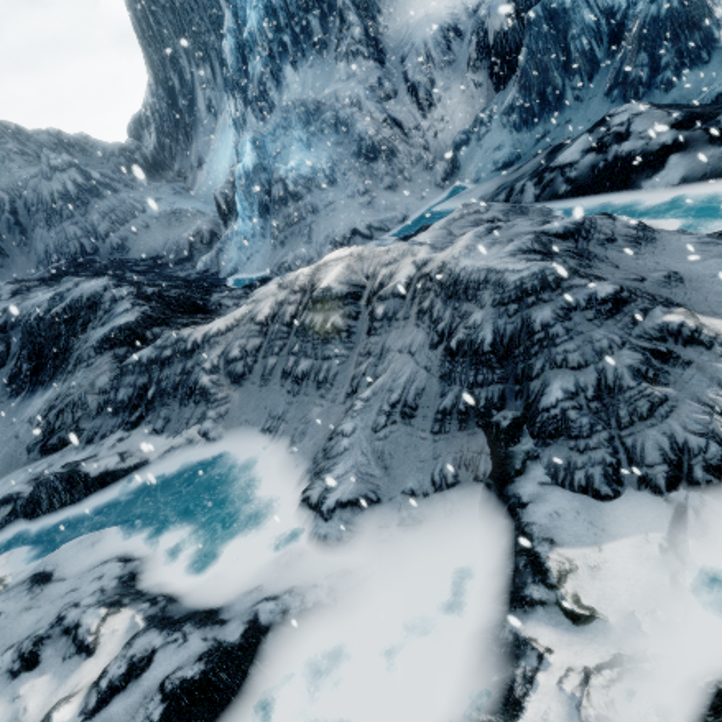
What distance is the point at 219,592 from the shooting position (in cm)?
610

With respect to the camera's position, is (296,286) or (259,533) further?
(296,286)

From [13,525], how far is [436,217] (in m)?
13.3

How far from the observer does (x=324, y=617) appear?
5182 millimetres

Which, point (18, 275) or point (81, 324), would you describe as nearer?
point (81, 324)

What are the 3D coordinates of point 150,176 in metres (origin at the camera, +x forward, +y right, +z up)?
(38.73, -14.78, 13.02)

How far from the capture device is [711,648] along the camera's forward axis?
3.58 m

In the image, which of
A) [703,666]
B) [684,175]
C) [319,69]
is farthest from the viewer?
[319,69]

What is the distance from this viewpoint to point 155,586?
21.9 ft

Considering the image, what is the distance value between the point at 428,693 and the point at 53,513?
8233 mm

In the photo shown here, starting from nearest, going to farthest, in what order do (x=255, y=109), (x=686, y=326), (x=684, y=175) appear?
(x=686, y=326) → (x=684, y=175) → (x=255, y=109)

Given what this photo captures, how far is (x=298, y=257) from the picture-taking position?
58.0 feet

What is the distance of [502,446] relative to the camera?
18.4 ft

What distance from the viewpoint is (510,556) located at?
4.68 metres

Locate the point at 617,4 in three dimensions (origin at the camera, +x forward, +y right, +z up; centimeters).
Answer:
(1581, 780, 1078)

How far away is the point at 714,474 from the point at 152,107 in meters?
46.0

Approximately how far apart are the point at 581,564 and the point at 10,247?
113 ft

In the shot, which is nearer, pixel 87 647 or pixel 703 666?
pixel 703 666

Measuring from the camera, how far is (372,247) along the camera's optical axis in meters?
10.2

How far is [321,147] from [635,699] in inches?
773

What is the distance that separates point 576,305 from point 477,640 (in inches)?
146

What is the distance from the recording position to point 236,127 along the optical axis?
31.1 metres

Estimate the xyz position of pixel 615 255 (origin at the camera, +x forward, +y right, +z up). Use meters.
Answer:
(7.47, 3.71, 1.52)
